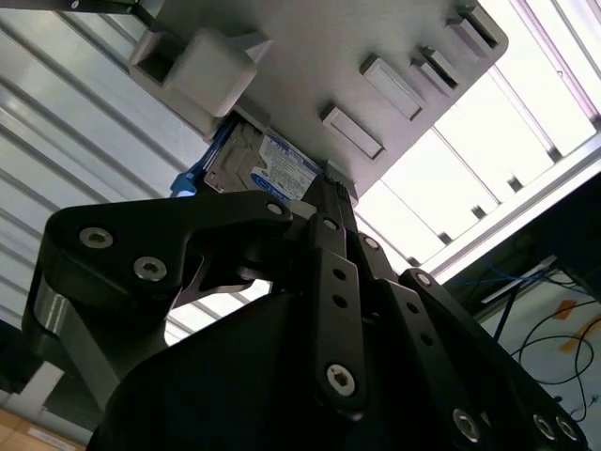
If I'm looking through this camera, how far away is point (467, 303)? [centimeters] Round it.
134 centimeters
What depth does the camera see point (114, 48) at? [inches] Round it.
11 inches
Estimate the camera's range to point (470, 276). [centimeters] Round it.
132 centimeters
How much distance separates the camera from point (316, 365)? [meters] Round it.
0.07 meters
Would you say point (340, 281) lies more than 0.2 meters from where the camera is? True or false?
false
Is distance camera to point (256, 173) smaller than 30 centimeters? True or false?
true
